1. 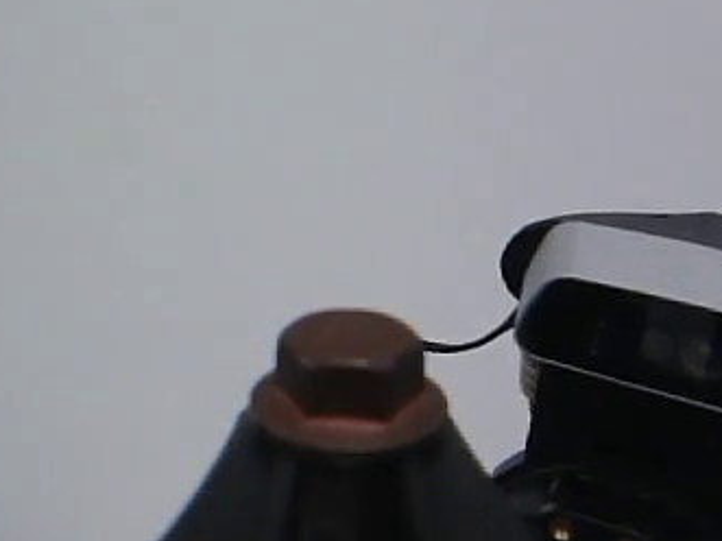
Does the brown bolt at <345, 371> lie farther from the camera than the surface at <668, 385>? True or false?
False.
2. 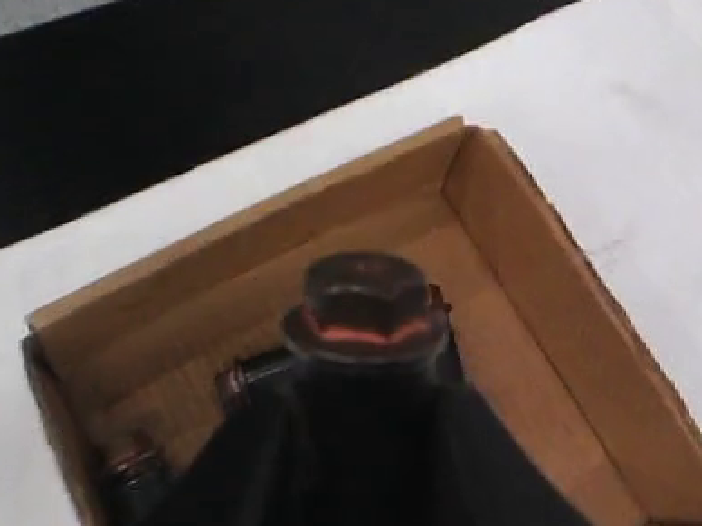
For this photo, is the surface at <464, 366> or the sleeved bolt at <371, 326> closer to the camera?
It looks like the sleeved bolt at <371, 326> is nearer.
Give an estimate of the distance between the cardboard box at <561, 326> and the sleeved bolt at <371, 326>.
approx 8.0 inches
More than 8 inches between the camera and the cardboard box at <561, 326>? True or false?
True.
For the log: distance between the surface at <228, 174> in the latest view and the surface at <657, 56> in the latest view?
Straight line: 7.3 inches.
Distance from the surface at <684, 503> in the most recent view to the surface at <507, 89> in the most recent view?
Around 6.2 inches, point to point.
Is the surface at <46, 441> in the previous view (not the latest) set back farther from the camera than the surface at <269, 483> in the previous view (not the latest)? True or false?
True.
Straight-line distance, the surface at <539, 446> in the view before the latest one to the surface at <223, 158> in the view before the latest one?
Looks like 19.9 inches.
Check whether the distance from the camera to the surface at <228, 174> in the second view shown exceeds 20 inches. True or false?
False.
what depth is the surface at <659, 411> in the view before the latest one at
8.9 inches from the camera.
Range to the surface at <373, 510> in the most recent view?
Approximately 4.2 inches.
